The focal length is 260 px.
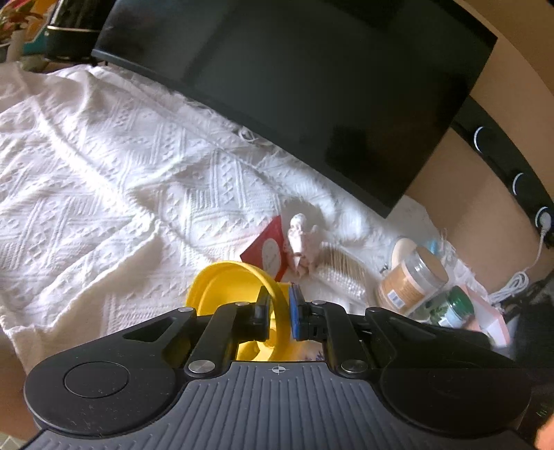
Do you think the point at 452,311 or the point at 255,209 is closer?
the point at 255,209

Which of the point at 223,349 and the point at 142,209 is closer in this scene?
the point at 223,349

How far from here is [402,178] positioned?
374 mm

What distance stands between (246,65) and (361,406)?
0.462 m

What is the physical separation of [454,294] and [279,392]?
0.419 metres

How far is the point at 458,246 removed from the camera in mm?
512

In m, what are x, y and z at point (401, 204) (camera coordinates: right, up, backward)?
(0.240, 0.049, -0.466)

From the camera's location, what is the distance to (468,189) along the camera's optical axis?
17.98 inches

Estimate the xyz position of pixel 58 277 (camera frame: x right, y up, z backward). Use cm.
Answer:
(-18.0, -3.9, -15.4)

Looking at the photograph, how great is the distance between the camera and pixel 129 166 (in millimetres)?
265

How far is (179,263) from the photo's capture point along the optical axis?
0.221 meters

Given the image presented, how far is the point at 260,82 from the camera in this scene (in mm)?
382

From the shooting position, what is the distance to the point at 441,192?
480mm

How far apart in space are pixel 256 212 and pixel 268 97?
0.219m

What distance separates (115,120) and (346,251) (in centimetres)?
41.4

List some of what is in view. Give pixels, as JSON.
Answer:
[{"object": "bright yellow plastic holder", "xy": [235, 287]}]

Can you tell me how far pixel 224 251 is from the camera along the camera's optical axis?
0.250 m

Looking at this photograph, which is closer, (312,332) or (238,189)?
(312,332)
